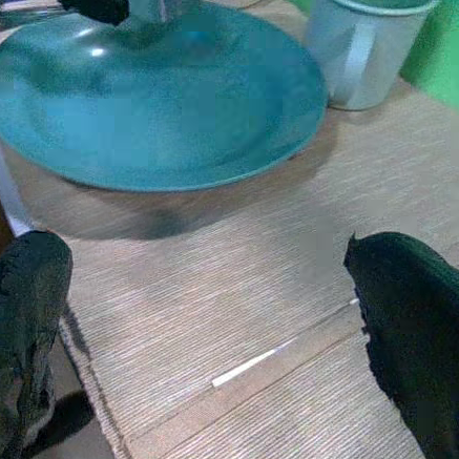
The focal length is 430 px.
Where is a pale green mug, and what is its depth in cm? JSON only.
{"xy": [364, 32], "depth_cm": 27.3}
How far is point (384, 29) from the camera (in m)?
0.275
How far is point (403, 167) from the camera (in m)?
0.290
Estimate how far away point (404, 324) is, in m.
0.077
